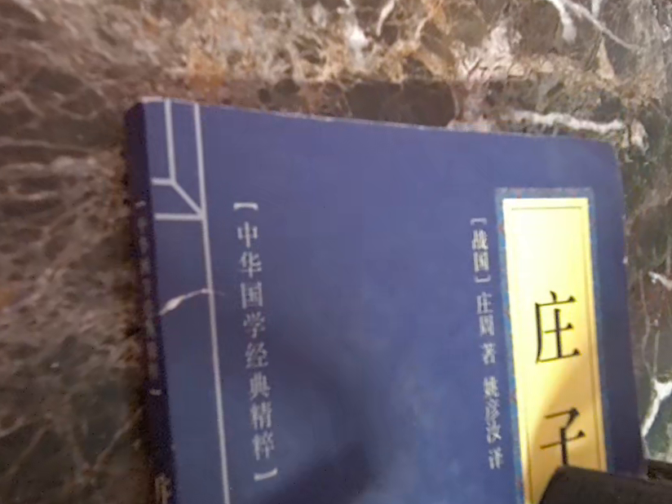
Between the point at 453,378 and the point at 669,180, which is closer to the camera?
the point at 453,378

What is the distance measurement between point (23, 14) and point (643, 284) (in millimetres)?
239

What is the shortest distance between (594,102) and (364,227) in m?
0.154

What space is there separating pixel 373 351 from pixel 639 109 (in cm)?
20.5

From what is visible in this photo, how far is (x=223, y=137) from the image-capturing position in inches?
3.89

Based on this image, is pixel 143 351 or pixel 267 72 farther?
pixel 267 72

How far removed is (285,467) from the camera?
0.097m

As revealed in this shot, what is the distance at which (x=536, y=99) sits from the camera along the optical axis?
7.70 inches

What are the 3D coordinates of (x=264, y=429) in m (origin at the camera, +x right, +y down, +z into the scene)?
(-0.013, 0.030, 0.096)

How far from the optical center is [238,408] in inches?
3.70

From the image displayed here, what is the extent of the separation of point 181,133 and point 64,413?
0.048m

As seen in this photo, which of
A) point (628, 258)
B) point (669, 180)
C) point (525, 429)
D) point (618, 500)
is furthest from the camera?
point (669, 180)

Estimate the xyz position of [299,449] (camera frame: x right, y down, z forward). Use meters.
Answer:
(-0.007, 0.034, 0.099)

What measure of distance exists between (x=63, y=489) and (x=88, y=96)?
63mm

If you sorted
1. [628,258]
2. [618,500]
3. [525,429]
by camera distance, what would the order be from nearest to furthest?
[618,500]
[525,429]
[628,258]

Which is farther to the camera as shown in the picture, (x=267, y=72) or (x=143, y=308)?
(x=267, y=72)

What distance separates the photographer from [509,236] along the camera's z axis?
0.139 meters

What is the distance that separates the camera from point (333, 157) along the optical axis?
112mm

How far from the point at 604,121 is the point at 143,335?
0.668 ft

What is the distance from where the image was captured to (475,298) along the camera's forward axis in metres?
0.129

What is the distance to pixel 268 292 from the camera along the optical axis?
10.0cm

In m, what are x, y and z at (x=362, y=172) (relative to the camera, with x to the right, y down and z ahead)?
(0.005, -0.015, 0.115)

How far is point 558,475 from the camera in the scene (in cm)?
12.7
